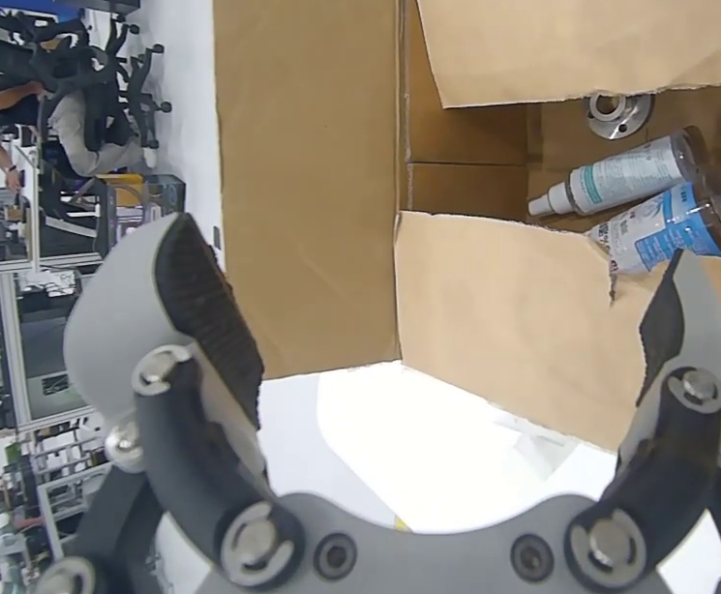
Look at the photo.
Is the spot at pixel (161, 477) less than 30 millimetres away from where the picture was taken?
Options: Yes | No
No
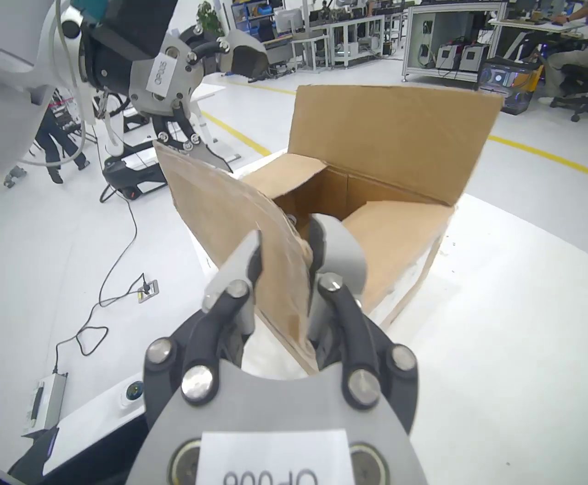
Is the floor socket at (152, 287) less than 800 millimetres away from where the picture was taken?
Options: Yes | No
No
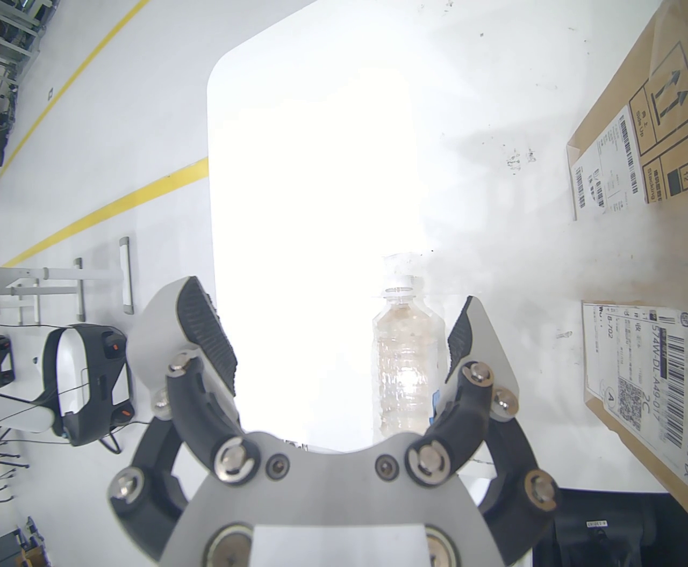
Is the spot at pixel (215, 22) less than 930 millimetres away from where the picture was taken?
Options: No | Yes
No
